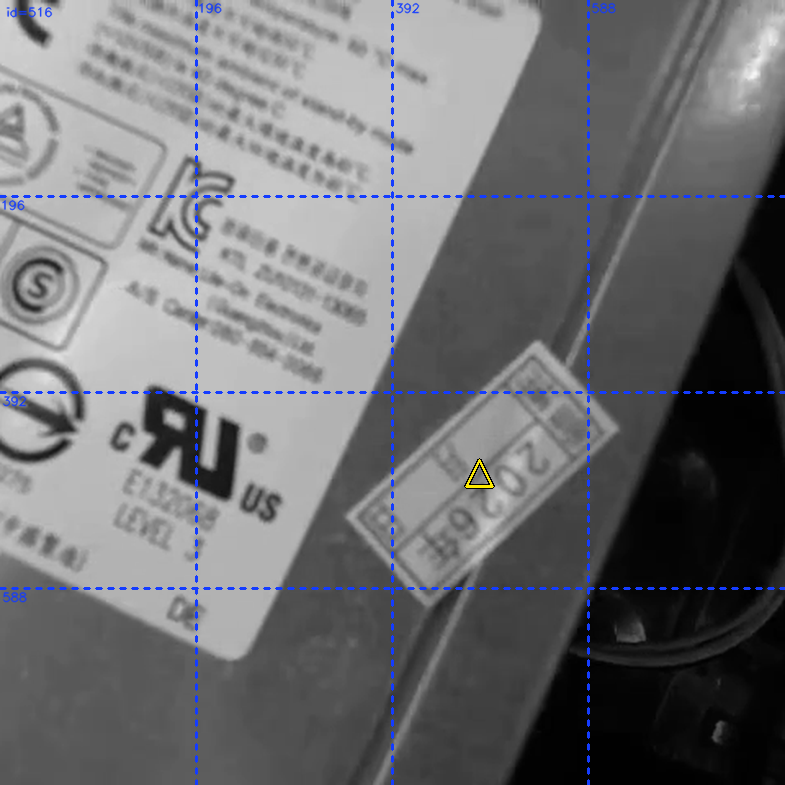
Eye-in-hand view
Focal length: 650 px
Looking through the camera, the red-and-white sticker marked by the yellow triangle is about 37 mm away.
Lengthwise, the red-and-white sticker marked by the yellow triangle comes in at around 15 mm.
